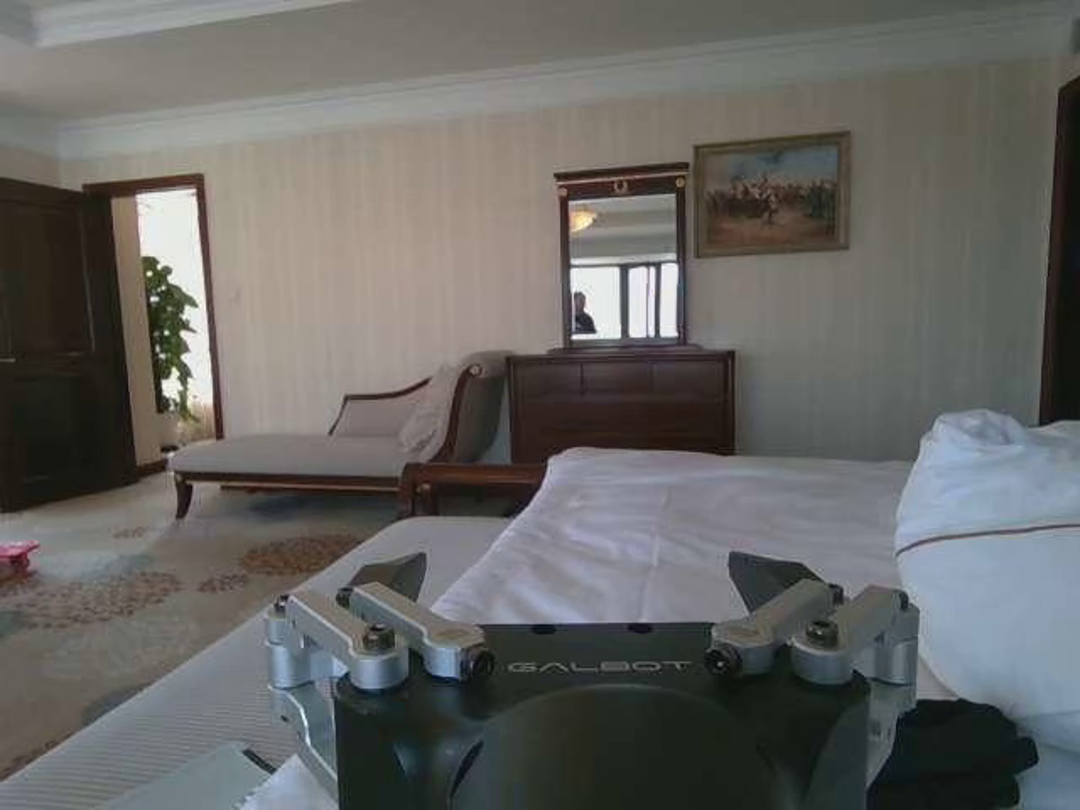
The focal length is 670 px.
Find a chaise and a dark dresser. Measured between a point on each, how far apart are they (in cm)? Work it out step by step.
Chaise: pixel (444, 417), depth ≈ 331.4 cm
Dark dresser: pixel (625, 397), depth ≈ 335.2 cm
Gap across the image ≈ 90.9 cm
Depth gap = 335.2 − 331.4 = 3.8 cm
Distance = √(gap across the image² + depth gap²) = √(90.9² + 3.8²) = 91.0 cm
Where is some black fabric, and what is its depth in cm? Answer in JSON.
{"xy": [957, 758], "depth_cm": 48.3}
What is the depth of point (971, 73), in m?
3.274
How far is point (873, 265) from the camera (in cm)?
347.1
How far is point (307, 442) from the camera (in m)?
3.769
